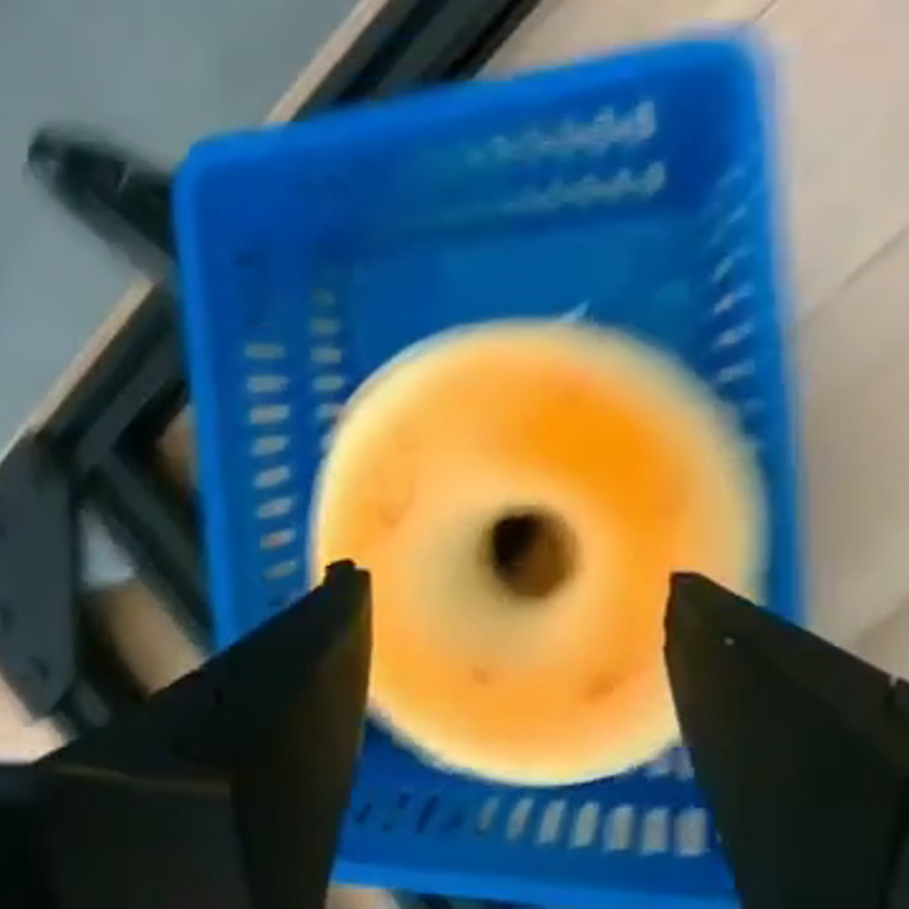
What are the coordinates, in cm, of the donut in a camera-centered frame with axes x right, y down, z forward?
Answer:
(1.7, 0.3, 14.0)
